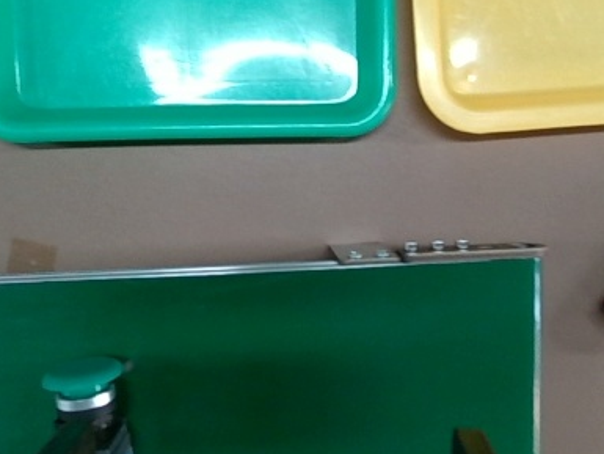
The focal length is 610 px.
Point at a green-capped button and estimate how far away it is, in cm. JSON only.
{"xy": [76, 380], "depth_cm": 31.0}
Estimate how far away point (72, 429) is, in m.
0.143
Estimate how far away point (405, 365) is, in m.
0.334
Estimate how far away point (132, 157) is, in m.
0.383
